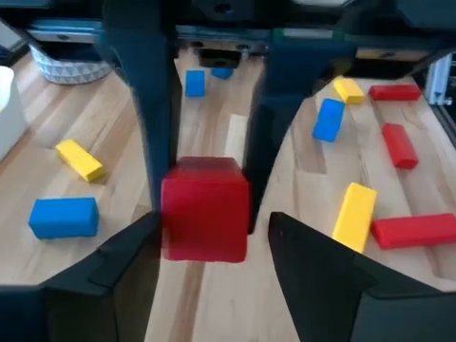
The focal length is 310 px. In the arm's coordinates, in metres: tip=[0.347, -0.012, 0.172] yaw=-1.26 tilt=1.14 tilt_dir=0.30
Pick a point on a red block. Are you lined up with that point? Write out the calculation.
Red block: at (204, 184)
Spot straight below the gripper: (221, 227)
Offset right in the image ≈ -0.007 m
Offset up in the image ≈ 0.008 m
Image right, in the arm's axes = (cos(yaw), sin(yaw)) = (cos(-1.26), sin(-1.26)) = (0.306, -0.952)
Image up, in the arm's axes = (-sin(yaw), cos(yaw)) = (0.952, 0.306)
Move = offset right · image right + offset up · image up = -0.007 · (0.306, -0.952) + 0.008 · (0.952, 0.306) = (0.005, 0.009) m
Target = tip + move = (0.347, -0.012) + (0.005, 0.009) = (0.352, -0.003) m
Distance to move = √(0.005² + 0.009²) = 0.010 m
Lined up (within 0.02 m)? 0.010 < 0.02, so yes
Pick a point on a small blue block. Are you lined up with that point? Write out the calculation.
Small blue block: at (196, 75)
Spot straight below the gripper: (221, 227)
Offset right in the image ≈ -0.004 m
Offset up in the image ≈ 0.403 m
Image right, in the arm's axes = (cos(yaw), sin(yaw)) = (cos(-1.26), sin(-1.26)) = (0.306, -0.952)
Image up, in the arm's axes = (-sin(yaw), cos(yaw)) = (0.952, 0.306)
Move = offset right · image right + offset up · image up = -0.004 · (0.306, -0.952) + 0.403 · (0.952, 0.306) = (0.382, 0.127) m
Target = tip + move = (0.347, -0.012) + (0.382, 0.127) = (0.729, 0.115) m
Distance to move = √(0.382² + 0.127²) = 0.403 m
Lined up (within 0.02 m)? 0.403 ≥ 0.02, so no
